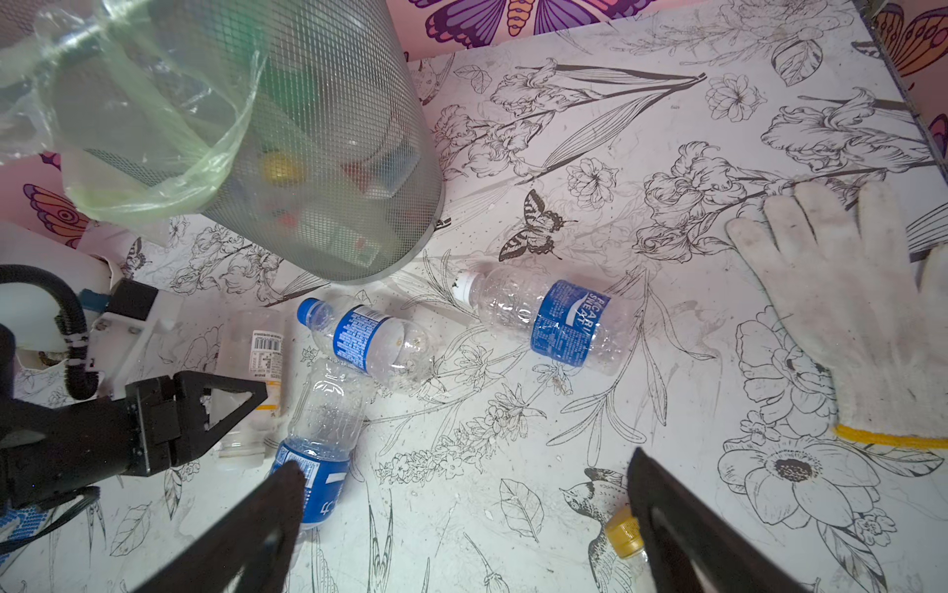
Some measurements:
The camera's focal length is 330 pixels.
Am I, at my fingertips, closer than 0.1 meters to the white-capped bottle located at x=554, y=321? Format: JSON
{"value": false}
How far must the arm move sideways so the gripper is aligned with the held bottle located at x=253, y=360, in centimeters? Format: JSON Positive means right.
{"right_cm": -23.9}
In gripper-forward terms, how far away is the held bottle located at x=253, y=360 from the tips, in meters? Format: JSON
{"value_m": 0.237}
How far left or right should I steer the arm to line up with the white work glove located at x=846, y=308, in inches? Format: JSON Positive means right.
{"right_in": 12.3}
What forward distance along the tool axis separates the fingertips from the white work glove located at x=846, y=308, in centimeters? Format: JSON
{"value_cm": 18.1}
